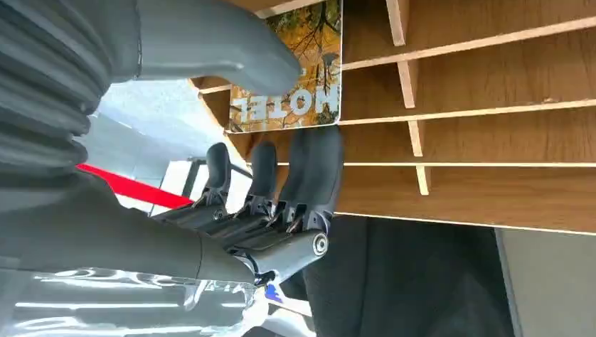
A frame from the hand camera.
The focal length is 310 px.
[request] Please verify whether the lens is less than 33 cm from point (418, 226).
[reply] nope
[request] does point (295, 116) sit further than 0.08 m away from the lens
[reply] yep
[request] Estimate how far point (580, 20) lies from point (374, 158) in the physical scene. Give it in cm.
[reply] 8.7 cm
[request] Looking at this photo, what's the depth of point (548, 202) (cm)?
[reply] 13.4 cm
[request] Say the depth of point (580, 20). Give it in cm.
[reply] 8.4 cm
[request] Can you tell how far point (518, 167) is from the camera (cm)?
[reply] 14.7 cm
